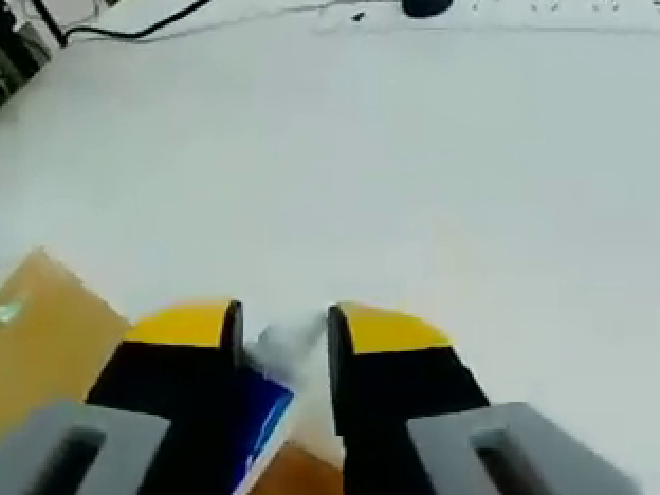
- 3D distance between the board at <15, 350> and the table at <597, 191>: 27 cm
- farther from lens, the power strip at <534, 15> or point <53, 117>: point <53, 117>
- the board at <15, 350> camera range: 17 cm
